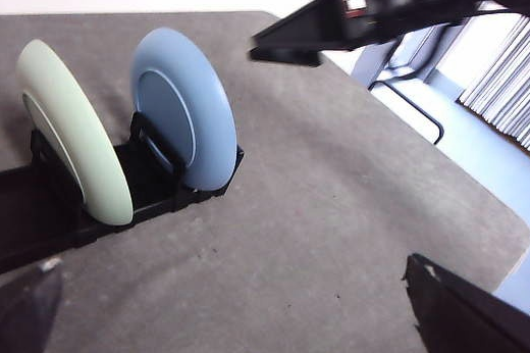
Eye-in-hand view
I need to move sideways to line up with the blue plate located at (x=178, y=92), and the move is 5.9 cm left.
The gripper's remaining advance to be level with the blue plate is 36.6 cm.
